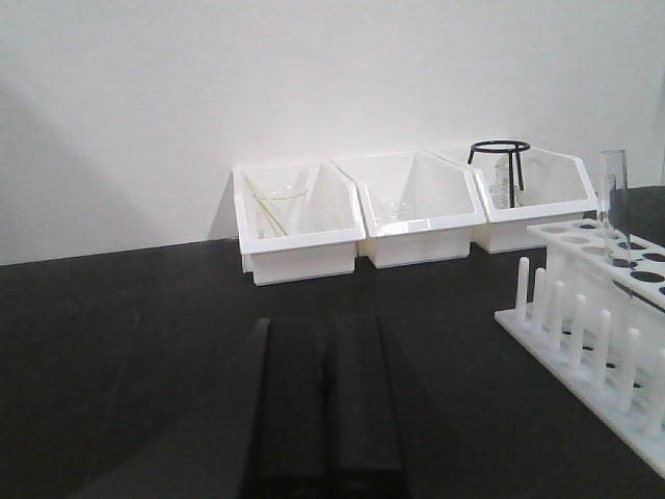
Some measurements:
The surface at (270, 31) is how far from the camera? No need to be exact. About 76 cm
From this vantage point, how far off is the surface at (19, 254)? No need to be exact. About 79 cm
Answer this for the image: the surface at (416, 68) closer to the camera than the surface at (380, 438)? No
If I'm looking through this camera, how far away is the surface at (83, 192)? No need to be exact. About 78 cm
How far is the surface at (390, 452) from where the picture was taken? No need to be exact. About 7 cm
